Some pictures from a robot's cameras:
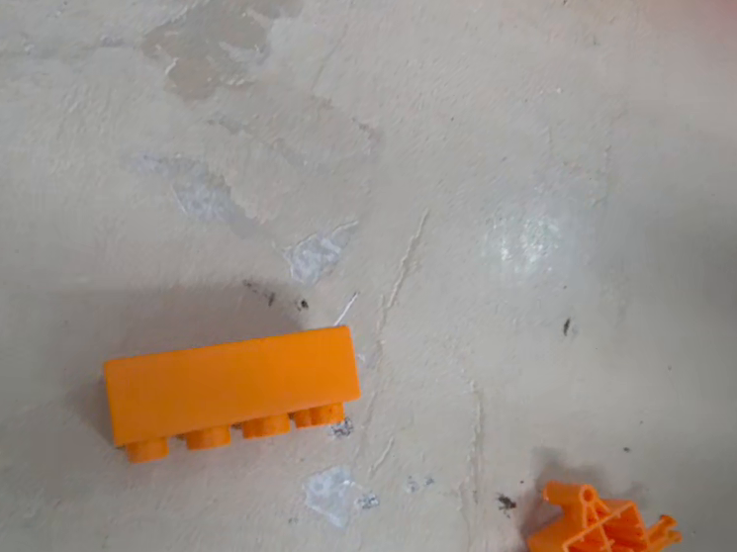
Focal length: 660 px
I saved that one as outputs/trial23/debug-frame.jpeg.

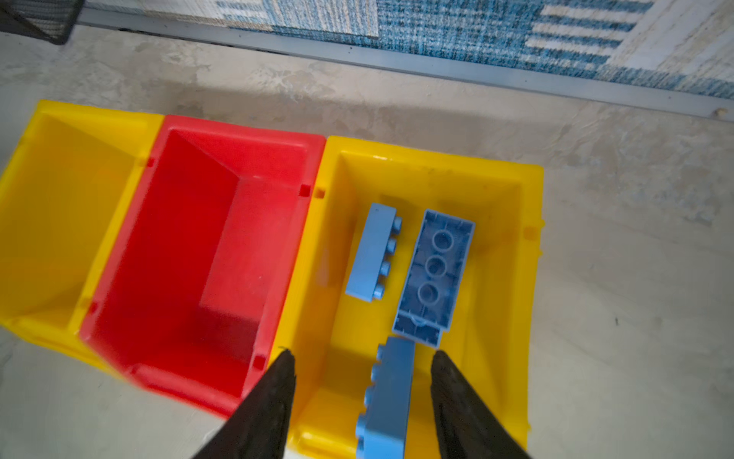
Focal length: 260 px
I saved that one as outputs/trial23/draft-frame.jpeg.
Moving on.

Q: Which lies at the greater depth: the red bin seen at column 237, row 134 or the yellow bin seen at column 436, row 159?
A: red bin
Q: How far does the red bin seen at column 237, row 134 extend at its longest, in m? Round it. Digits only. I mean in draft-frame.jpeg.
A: 0.19
